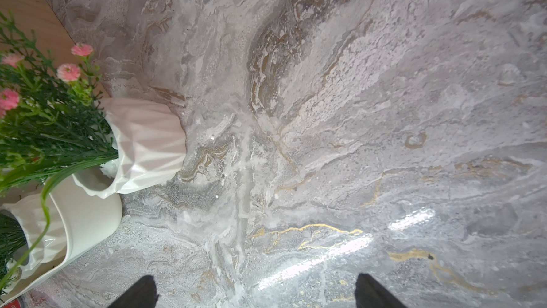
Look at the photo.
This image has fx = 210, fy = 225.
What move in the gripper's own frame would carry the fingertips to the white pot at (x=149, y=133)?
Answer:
9.9 centimeters left / 2.9 centimeters up / 12.4 centimeters forward.
